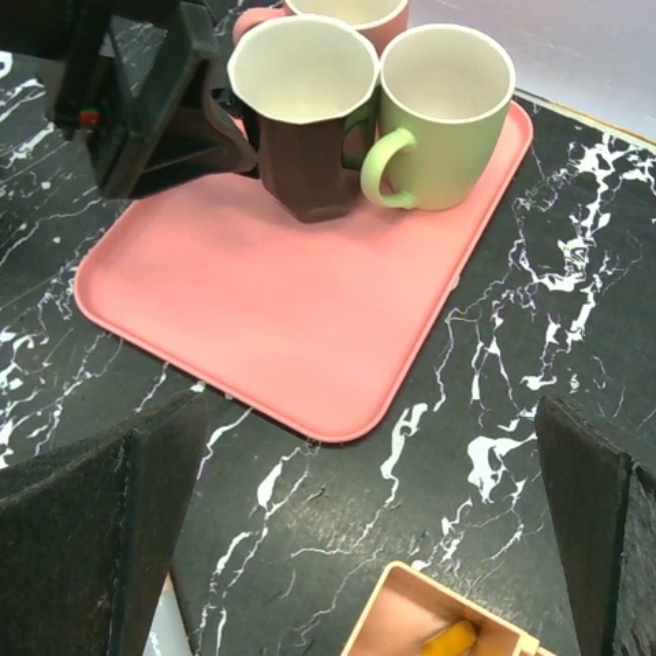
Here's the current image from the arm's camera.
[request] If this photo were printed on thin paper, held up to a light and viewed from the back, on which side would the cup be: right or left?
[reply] left
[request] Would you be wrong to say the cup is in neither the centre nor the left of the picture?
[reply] no
